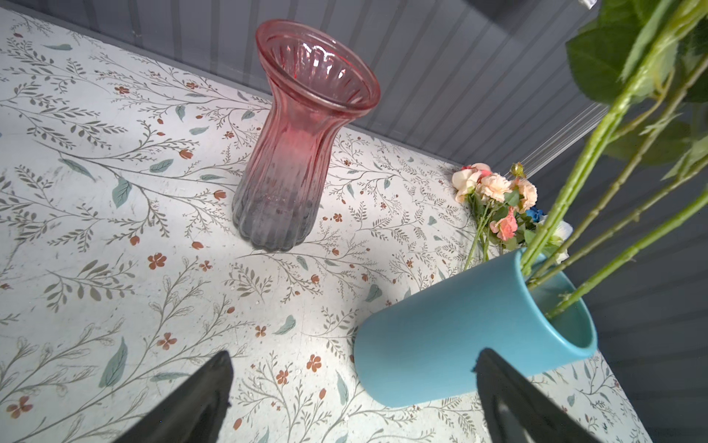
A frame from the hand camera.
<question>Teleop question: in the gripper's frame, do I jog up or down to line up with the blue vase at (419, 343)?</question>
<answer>down</answer>
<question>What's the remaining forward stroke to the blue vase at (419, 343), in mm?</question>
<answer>80</answer>
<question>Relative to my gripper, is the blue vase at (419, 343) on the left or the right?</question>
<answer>right</answer>
